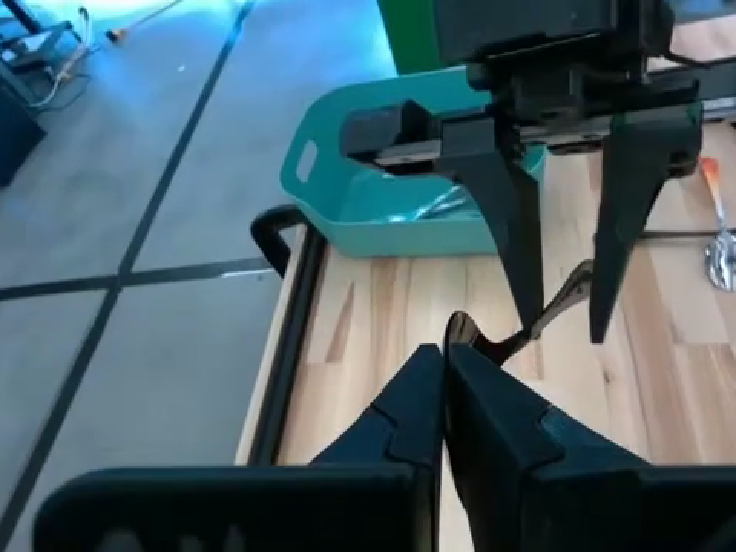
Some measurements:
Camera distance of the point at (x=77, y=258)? Around 2.27 m.
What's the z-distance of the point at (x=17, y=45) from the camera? Approximately 3.93 m.
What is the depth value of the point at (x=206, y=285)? The depth is 1.89 m.
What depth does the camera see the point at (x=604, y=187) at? That's 0.17 m.
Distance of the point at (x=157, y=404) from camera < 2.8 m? Yep
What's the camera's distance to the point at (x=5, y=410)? It's roughly 1.84 m from the lens.
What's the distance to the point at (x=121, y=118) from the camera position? The point at (x=121, y=118) sits about 2.97 m away.
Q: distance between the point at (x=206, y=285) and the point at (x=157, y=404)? About 0.46 m, straight-line.
